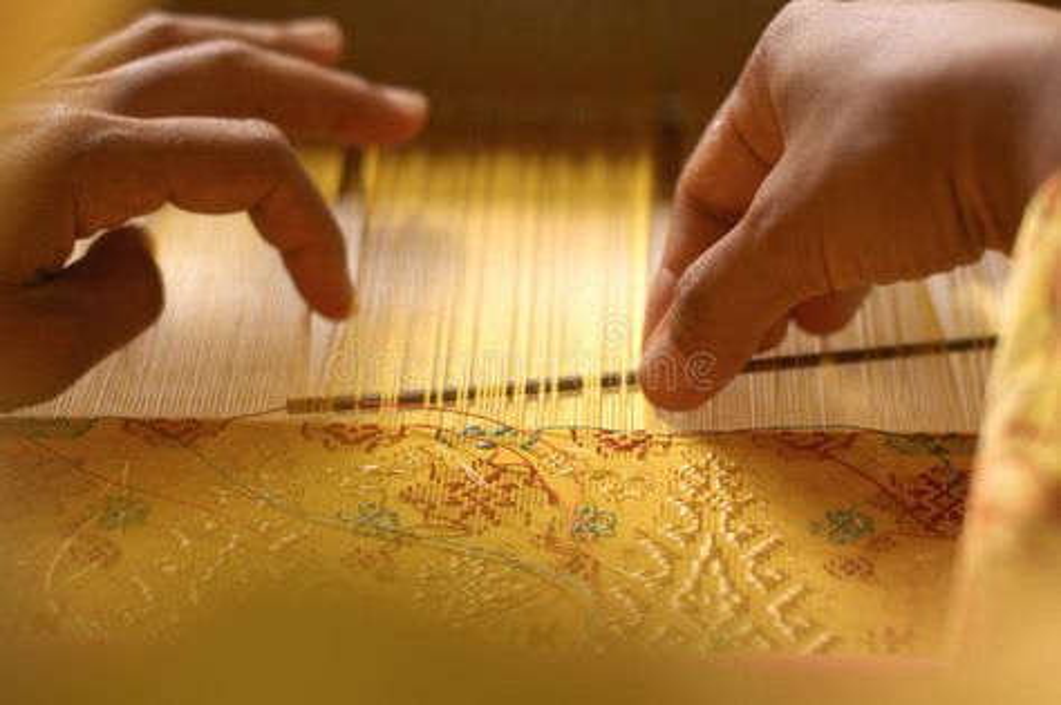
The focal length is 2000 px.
Question: Need depth of the point at (361, 468) from the camera.
a. 28 centimetres
b. 43 centimetres
Answer: b

Question: Distance between the point at (86, 370) and the point at (795, 477) please
a. 35 centimetres
b. 16 centimetres
Answer: b

Question: Looking at this photo, what's the depth of the dark horizontal rod?
a. 46 centimetres
b. 99 centimetres
Answer: a

Question: The dark horizontal rod near (623, 377) to the point at (361, 468), how far?
a. 3 centimetres
b. 7 centimetres
c. 14 centimetres
d. 2 centimetres
Answer: b

Question: More than 30 centimetres between the camera and the point at (271, 222)?
a. Yes
b. No
Answer: a

Question: the point at (86, 370) further than 30 centimetres from cam
a. Yes
b. No
Answer: a

